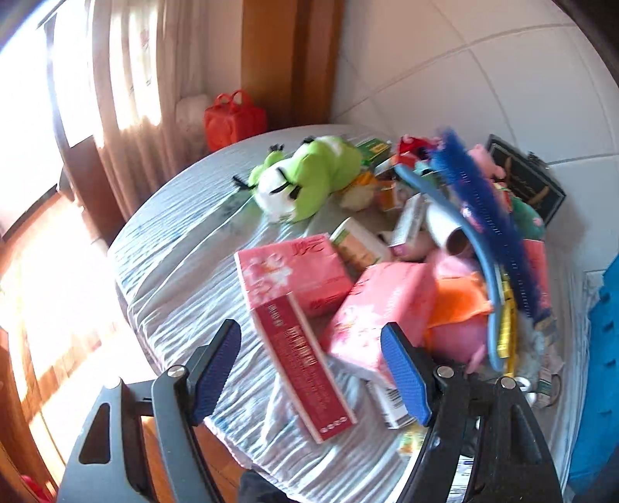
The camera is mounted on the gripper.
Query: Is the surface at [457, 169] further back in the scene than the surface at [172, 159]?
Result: no
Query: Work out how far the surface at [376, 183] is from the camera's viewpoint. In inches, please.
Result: About 15.8 inches.
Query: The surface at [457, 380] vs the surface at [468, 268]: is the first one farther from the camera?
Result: no
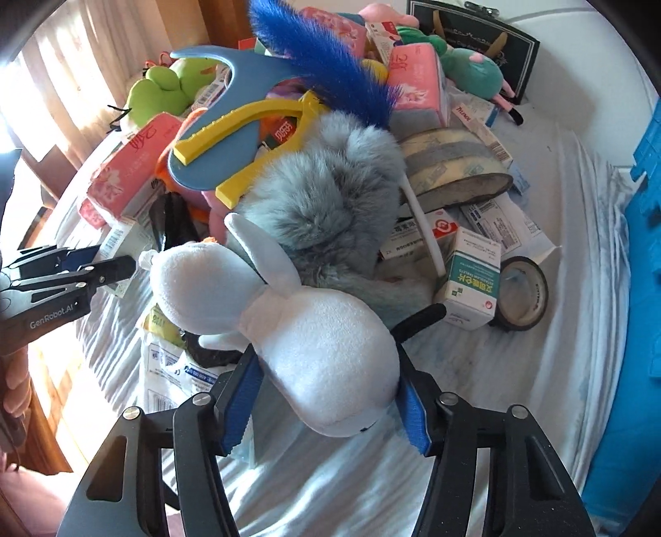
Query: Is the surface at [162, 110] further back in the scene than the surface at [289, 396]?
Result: yes
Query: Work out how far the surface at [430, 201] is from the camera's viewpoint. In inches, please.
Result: About 7.2 inches.
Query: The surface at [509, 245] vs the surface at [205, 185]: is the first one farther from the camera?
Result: yes
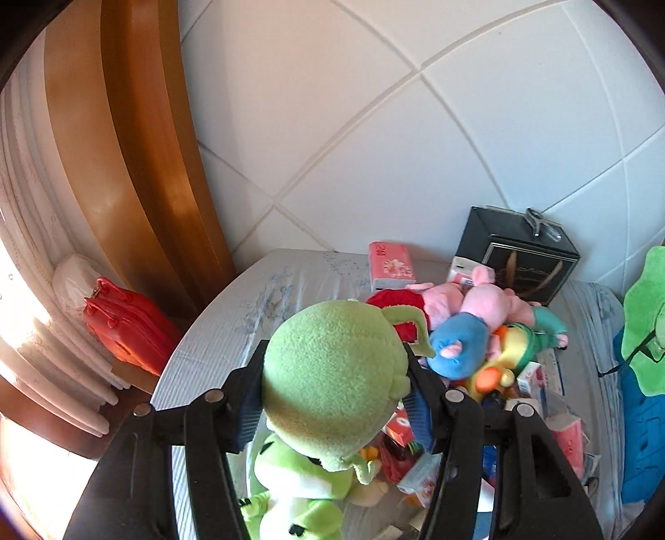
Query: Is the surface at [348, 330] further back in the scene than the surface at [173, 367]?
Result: no
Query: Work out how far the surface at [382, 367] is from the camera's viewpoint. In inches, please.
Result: About 3.3 inches.
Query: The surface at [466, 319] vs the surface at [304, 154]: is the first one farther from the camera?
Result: no
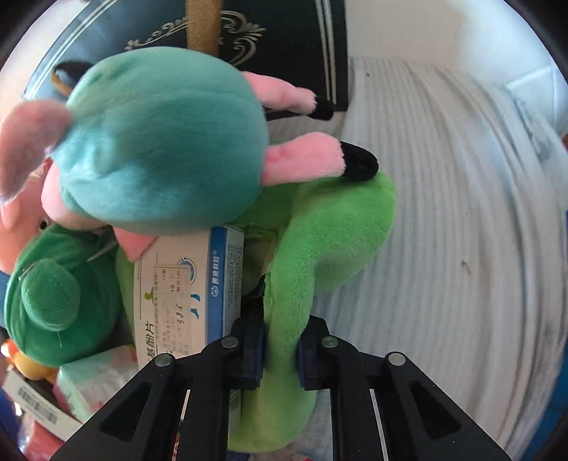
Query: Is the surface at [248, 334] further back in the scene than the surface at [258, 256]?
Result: no
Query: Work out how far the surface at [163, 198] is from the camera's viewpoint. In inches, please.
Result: About 2.5 inches.
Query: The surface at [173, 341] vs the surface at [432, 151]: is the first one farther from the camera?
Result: no
